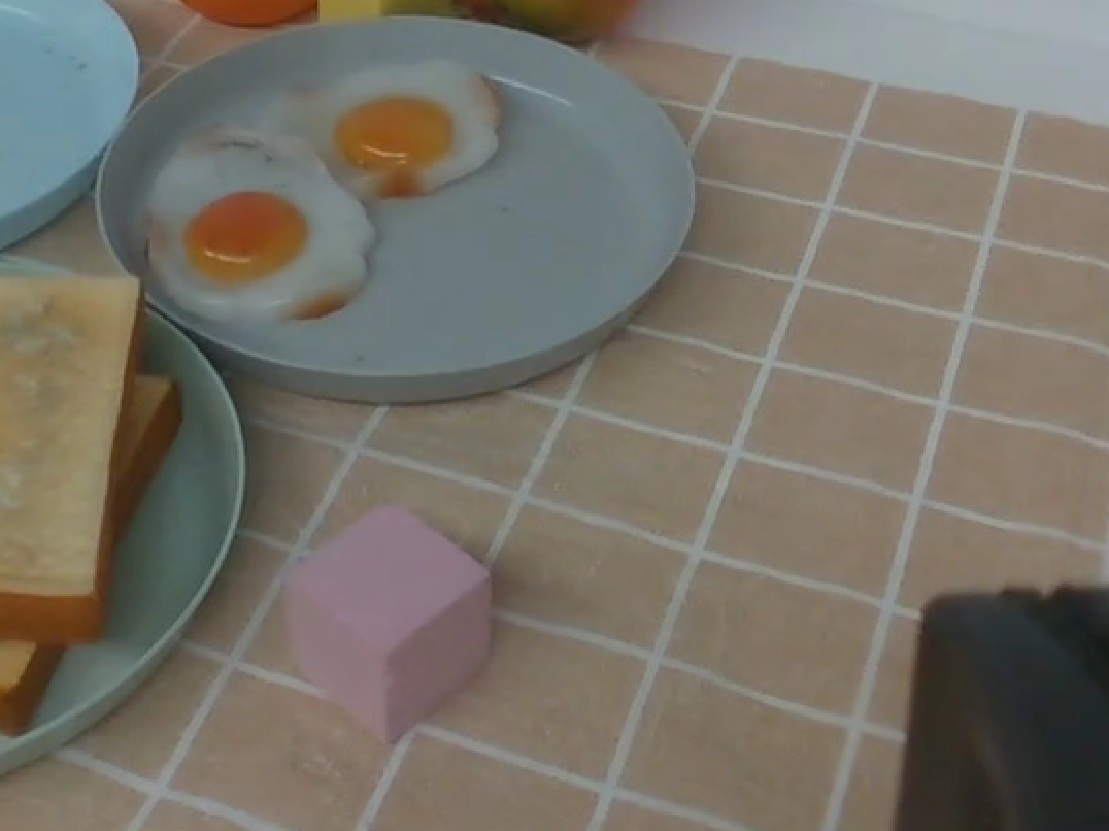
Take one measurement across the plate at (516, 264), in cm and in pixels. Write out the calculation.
True size ≈ 18.3 cm
Edge pixels: (97, 210), (693, 210)
Apparent size = 693 - 97 = 596 px
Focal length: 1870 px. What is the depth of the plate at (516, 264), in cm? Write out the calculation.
Depth = focal length * true size / apparent size = 1870 * 18.3 / 596 = 57.4 cm
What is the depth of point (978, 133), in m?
0.618
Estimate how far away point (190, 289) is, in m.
0.562
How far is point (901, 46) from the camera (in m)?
0.659
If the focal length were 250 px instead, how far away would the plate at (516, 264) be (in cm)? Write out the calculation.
Depth = focal length * true size / apparent size = 250 * 18.3 / 596 = 7.7 cm
